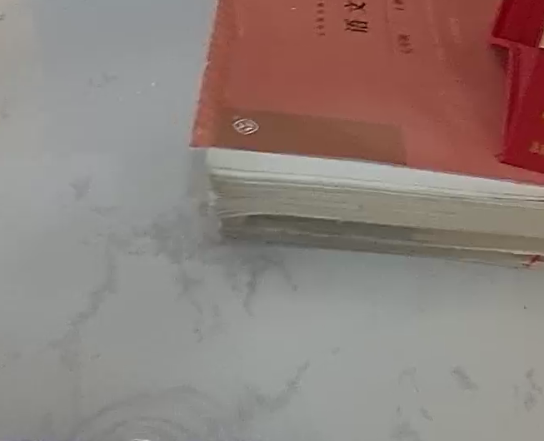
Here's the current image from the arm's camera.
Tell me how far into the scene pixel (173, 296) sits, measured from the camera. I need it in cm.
19.2 cm
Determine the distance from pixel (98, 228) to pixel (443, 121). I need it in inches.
4.8 in
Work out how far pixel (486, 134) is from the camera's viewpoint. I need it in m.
0.202 m
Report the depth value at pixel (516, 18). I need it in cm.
22.3 cm
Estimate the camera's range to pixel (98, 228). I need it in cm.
20.7 cm
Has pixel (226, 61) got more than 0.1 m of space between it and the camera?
yep
